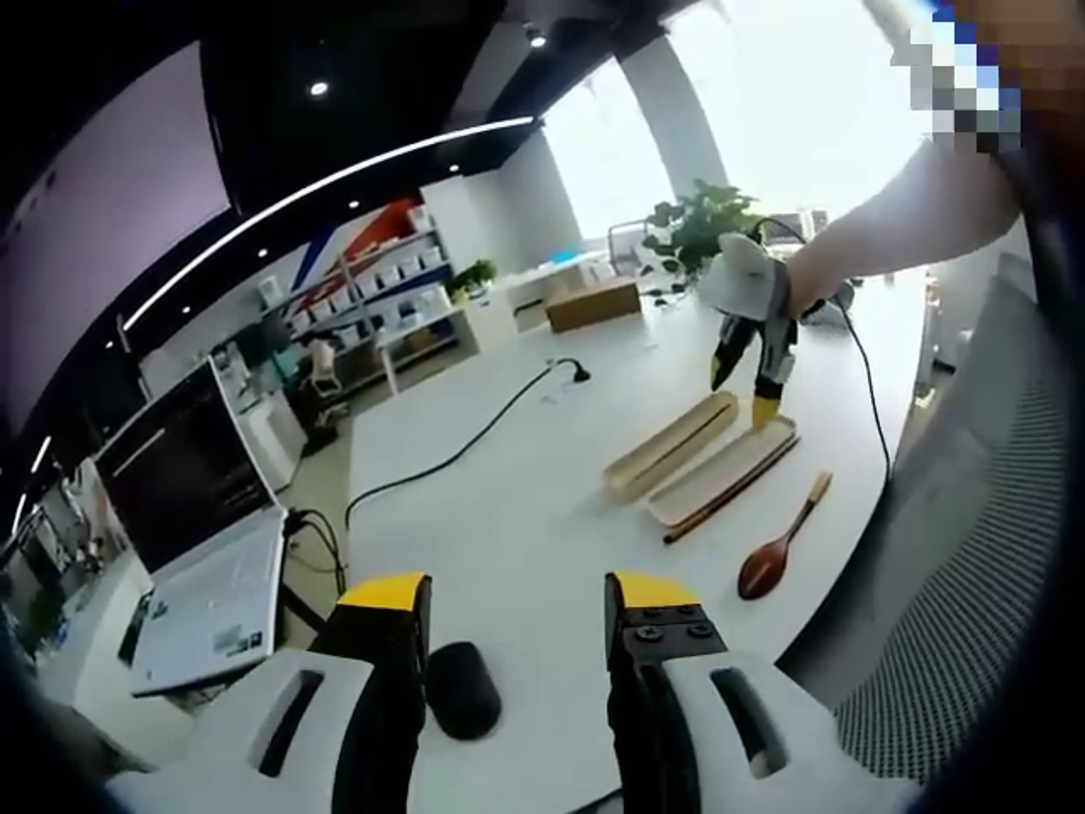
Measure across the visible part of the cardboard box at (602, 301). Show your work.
Physical size ~ 29.9 cm
Opposite edges: (548, 316), (639, 292)
Size in pixels = sqrt((639 - 548)**2 + (316 - 292)**2) = 94 px
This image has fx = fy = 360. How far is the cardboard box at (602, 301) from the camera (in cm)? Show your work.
Distance from the camera = focal length * physical size / size in pixels = 360 * 29.9 / 94 = 114.5 cm
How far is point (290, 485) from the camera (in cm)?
290.9
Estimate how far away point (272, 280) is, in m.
4.143
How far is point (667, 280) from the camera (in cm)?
98.5
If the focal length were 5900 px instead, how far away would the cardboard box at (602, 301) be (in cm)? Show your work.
Distance from the camera = focal length * physical size / size in pixels = 5900 * 29.9 / 94 = 1876.7 cm
